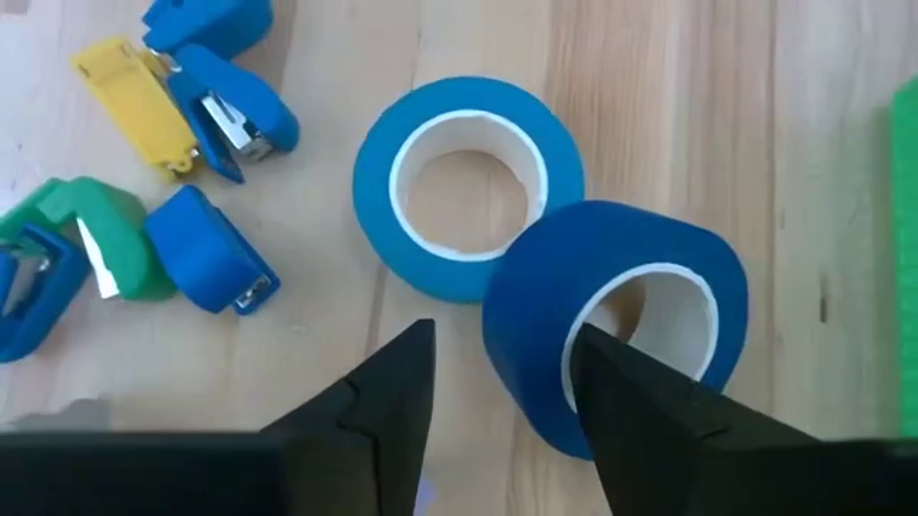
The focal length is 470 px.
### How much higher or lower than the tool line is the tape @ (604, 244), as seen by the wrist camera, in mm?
23 up

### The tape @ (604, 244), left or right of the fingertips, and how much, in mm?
21 right

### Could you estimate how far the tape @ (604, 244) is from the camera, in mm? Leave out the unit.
103

